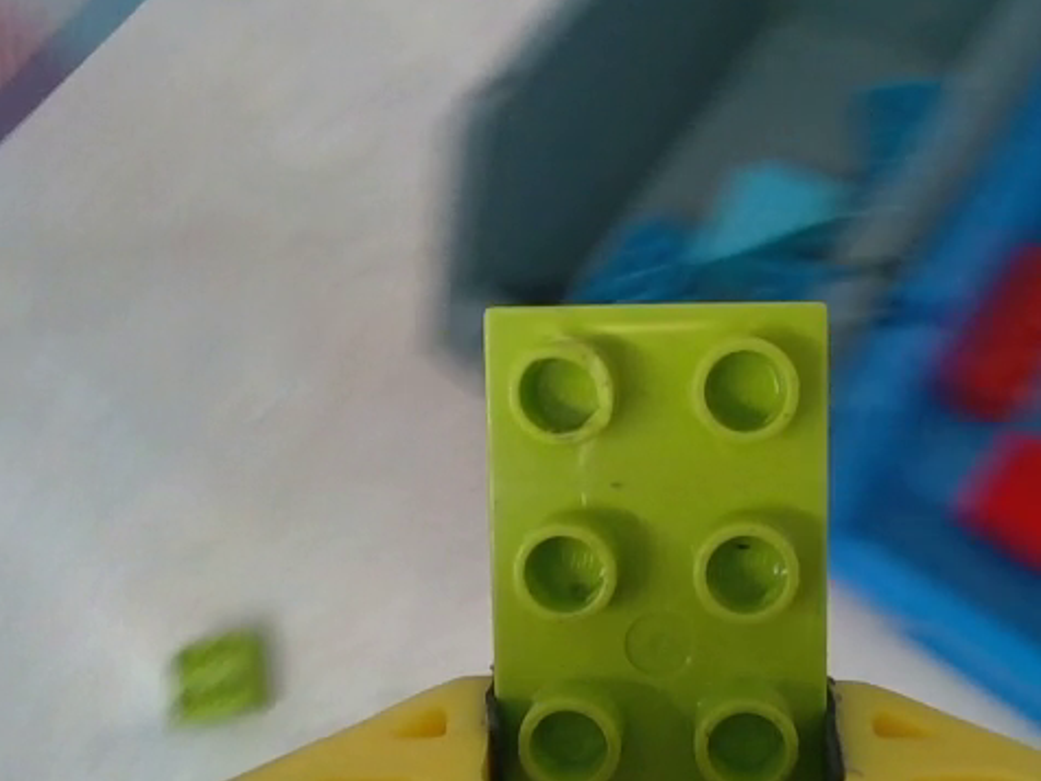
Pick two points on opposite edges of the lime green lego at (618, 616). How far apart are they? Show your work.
Physical size ≈ 3.1 cm
Endpoints: (495, 616), (825, 616)
Size in pixels = 825 − 495 = 330 px
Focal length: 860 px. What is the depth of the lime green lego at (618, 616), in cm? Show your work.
Depth = focal length × physical size ÷ size in pixels = 860 × 3.1 ÷ 330 = 8.1 cm
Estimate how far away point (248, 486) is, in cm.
38.9
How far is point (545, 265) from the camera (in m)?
0.364
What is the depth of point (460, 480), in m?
0.369
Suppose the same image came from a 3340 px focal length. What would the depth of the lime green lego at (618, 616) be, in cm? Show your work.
Depth = focal length × physical size ÷ size in pixels = 3340 × 3.1 ÷ 330 = 31.4 cm
